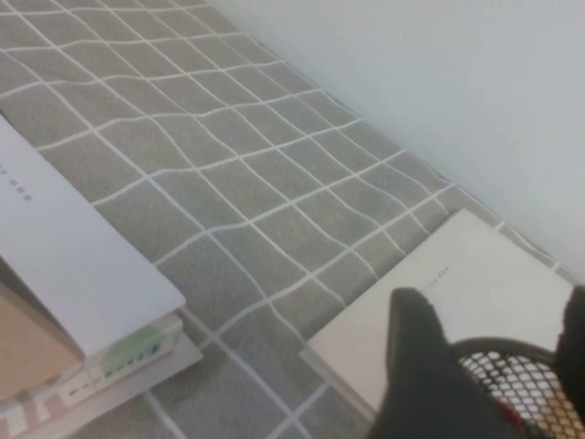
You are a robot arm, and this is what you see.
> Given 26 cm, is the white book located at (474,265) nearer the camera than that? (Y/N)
N
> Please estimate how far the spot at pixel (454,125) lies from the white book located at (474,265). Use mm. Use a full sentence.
The estimated distance from the white book located at (474,265) to the spot at pixel (454,125) is 129 mm.
